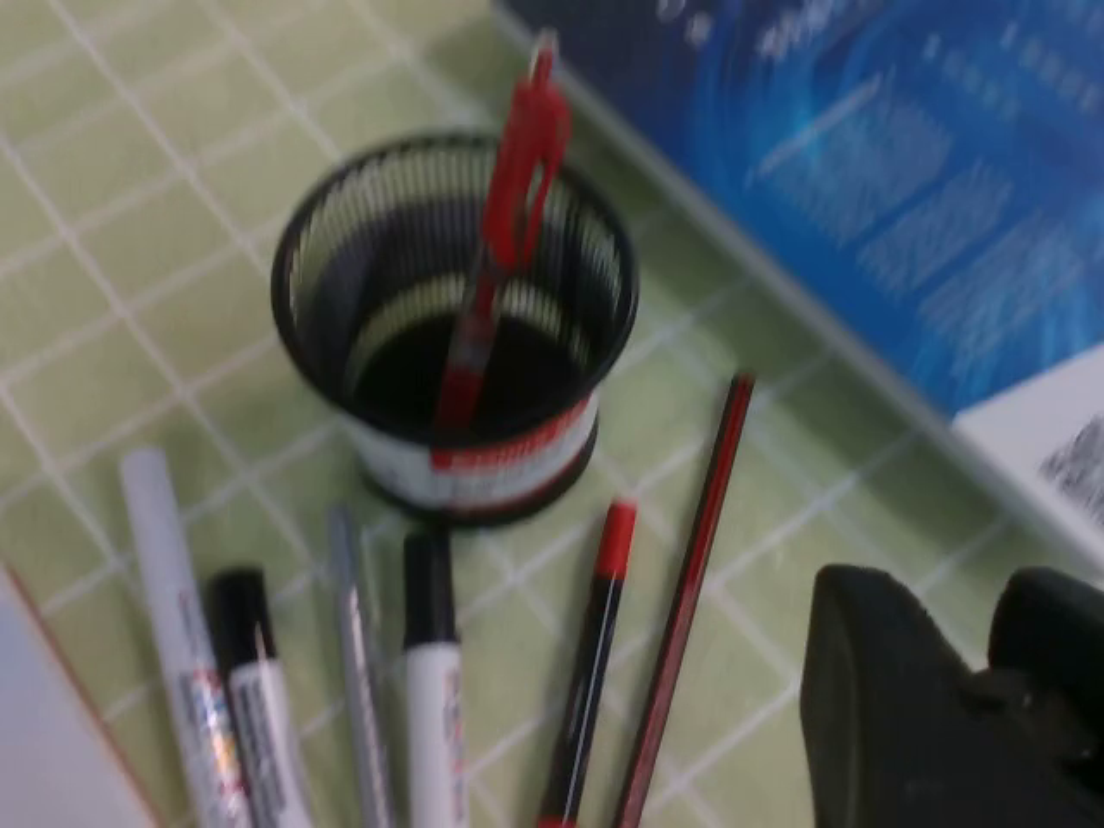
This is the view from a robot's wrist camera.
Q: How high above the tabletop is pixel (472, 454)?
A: Around 0.076m
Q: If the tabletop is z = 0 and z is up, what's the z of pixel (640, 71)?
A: Around 0.031m
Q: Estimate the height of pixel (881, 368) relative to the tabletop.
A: Around 0.030m
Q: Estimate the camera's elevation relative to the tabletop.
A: Around 0.323m
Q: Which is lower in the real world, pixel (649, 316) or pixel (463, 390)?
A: Pixel (649, 316)
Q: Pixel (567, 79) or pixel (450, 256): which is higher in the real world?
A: Pixel (450, 256)
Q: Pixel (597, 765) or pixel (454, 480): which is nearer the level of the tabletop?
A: Pixel (597, 765)
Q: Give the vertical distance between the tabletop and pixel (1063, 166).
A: Around 0.034m
